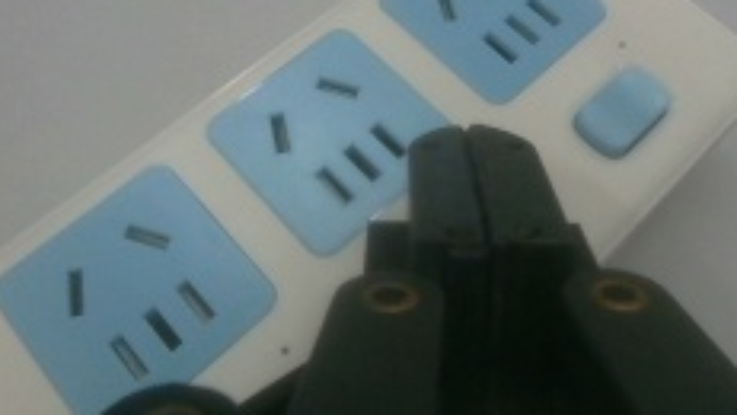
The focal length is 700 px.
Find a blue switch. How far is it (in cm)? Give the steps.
Position in the image: (623, 113)
Edges: (600, 88), (645, 133)
Size in the image = √((645 - 600)² + (133 - 88)²) = 64 px
Actual size ≈ 1.2 cm
Distance from the camera = focal length · actual size / size in the image = 700 · 1.2 / 64 = 13.1 cm
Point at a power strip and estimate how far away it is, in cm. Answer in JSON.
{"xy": [521, 33], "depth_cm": 13.6}
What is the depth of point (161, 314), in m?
0.110
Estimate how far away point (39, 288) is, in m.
0.111
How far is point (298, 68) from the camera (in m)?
0.131
